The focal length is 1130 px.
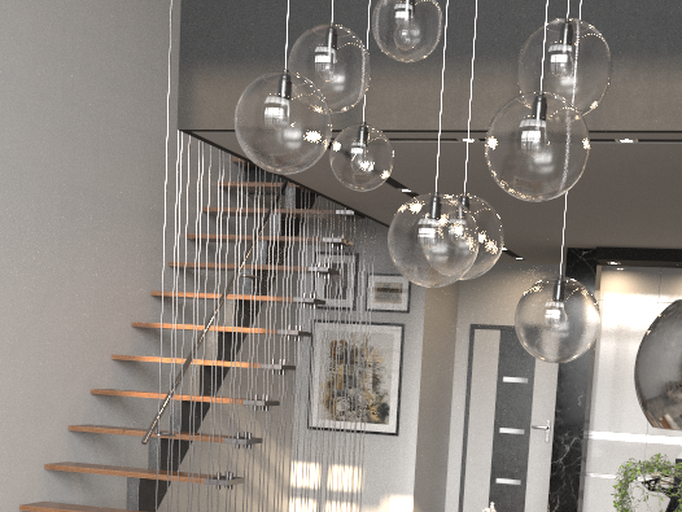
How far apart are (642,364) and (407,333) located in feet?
27.7

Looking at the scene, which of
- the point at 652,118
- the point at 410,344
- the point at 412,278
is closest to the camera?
the point at 412,278

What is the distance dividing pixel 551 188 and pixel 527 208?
4968 millimetres

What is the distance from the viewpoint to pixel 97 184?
7.38 m

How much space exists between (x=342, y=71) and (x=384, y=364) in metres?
7.20

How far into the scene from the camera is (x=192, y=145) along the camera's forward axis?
8576 mm

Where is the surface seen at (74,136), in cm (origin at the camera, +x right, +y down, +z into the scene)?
(-156, -67, 716)

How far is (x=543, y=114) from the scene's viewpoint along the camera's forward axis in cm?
259

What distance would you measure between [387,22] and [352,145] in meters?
0.63

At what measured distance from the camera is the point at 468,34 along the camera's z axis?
5.40 m

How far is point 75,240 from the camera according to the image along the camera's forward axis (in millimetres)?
7135

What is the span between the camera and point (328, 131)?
2891 millimetres

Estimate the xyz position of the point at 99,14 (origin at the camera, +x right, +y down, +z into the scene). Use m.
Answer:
(-1.44, -1.39, 7.45)

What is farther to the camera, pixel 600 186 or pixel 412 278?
pixel 600 186

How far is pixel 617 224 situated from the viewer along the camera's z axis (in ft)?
26.3

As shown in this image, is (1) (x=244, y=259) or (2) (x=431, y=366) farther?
(2) (x=431, y=366)

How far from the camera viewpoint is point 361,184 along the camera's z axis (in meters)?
3.40

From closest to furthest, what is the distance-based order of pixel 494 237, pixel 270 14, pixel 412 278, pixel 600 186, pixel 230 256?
1. pixel 412 278
2. pixel 494 237
3. pixel 270 14
4. pixel 600 186
5. pixel 230 256

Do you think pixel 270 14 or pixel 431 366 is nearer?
pixel 270 14

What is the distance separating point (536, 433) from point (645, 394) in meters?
9.35

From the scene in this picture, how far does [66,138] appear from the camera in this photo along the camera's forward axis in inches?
279

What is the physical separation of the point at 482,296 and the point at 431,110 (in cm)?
591

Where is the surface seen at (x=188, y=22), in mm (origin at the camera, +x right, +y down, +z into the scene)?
(-714, -1071, 5873)
